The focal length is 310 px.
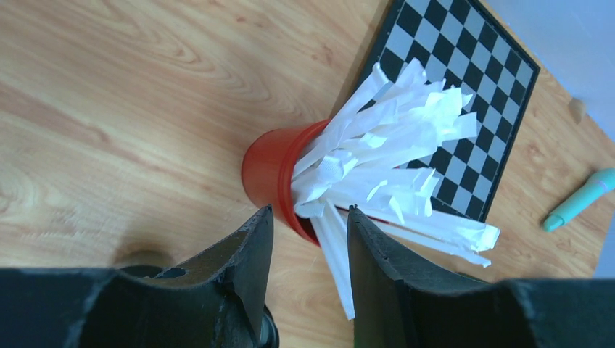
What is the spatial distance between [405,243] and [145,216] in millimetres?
353

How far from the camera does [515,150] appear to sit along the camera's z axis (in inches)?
22.51

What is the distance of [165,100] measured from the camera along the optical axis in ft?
1.064

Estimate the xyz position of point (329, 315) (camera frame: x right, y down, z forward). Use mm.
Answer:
(22, 190, 428)

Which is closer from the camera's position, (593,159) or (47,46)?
(47,46)

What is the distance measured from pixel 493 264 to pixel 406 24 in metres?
0.444

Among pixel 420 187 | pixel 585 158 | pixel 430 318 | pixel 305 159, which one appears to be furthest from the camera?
pixel 585 158

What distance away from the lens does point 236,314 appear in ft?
0.231

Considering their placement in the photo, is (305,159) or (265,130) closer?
(305,159)

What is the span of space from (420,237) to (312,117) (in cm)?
22.0

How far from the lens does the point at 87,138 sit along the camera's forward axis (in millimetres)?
298

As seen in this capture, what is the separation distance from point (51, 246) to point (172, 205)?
0.367 feet

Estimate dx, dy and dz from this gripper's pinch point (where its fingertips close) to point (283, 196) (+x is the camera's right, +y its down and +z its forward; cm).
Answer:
(-2.1, -0.2, 8.8)

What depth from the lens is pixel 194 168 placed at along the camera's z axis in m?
0.341

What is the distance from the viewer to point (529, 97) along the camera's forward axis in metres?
0.543

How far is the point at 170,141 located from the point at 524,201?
62.0 cm

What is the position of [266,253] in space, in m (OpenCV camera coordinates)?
(-0.018, 0.029, 0.119)

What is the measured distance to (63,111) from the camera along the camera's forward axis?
0.289 meters

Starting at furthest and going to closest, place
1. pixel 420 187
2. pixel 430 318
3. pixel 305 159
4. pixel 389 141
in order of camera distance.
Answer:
pixel 305 159 > pixel 389 141 > pixel 420 187 > pixel 430 318

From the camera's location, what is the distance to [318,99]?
15.64 inches

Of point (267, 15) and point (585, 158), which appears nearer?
point (267, 15)

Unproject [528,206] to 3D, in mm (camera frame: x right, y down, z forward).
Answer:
(416, 57, 601)

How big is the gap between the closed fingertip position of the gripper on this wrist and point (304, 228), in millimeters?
96

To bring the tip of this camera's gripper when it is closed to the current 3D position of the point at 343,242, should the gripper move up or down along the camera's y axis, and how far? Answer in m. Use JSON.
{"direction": "down", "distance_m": 0.028}

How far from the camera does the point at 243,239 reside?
0.100 m

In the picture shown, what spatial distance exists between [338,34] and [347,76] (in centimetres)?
5.4

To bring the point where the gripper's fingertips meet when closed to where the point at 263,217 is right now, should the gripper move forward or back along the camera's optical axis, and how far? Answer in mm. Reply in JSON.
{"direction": "back", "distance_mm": 24}
